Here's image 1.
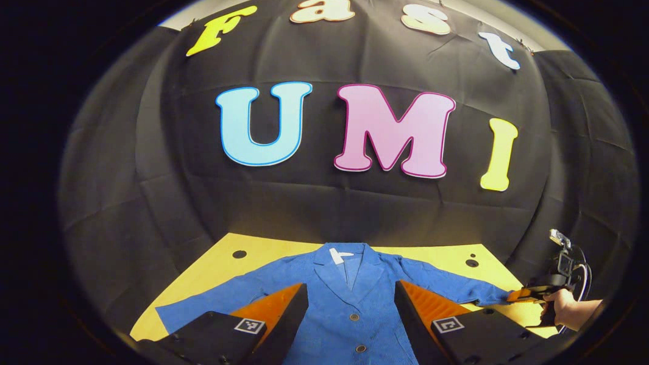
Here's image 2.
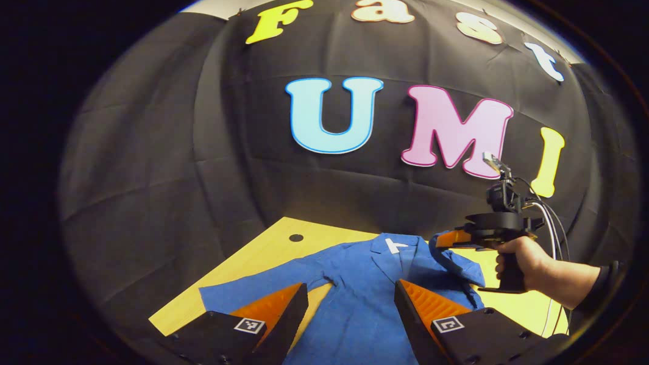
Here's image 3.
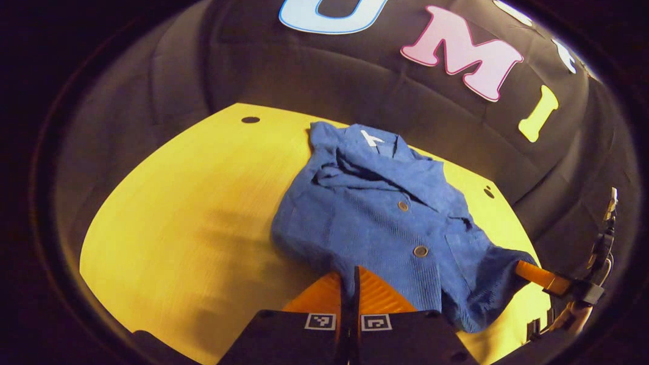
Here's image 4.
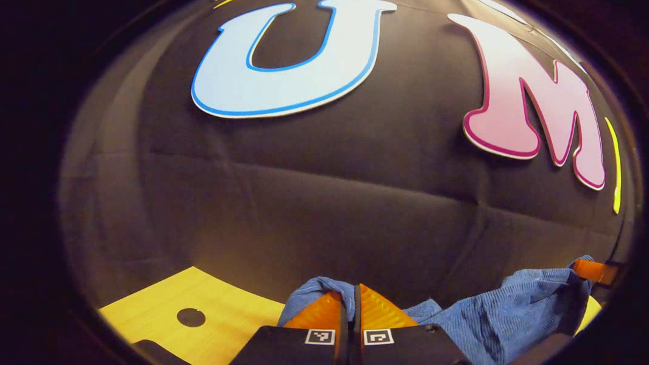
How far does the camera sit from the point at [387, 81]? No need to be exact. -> 0.17 metres
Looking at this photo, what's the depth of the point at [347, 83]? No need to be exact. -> 0.18 metres
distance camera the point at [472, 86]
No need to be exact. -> 0.14 metres
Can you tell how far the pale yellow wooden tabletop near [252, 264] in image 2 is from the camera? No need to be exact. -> 0.53 metres
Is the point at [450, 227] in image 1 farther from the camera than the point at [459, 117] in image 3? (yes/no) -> yes
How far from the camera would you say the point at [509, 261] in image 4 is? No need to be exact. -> 0.16 metres
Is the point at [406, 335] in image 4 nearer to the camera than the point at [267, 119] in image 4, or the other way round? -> the point at [406, 335] in image 4
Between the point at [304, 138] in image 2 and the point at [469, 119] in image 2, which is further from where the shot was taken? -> the point at [304, 138] in image 2
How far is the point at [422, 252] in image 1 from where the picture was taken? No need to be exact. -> 0.60 metres
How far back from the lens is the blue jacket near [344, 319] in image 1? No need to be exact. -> 0.35 metres
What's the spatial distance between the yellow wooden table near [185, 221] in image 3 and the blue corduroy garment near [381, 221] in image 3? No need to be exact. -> 0.30 metres
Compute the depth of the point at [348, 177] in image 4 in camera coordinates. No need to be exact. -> 0.20 metres
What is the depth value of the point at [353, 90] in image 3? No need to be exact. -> 0.51 metres
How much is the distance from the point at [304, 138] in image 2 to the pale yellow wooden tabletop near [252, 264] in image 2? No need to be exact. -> 0.50 metres
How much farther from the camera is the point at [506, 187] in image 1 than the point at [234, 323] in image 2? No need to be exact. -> 0.43 metres
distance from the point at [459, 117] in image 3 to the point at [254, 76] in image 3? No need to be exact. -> 0.67 metres
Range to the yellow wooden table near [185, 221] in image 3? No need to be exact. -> 0.23 metres
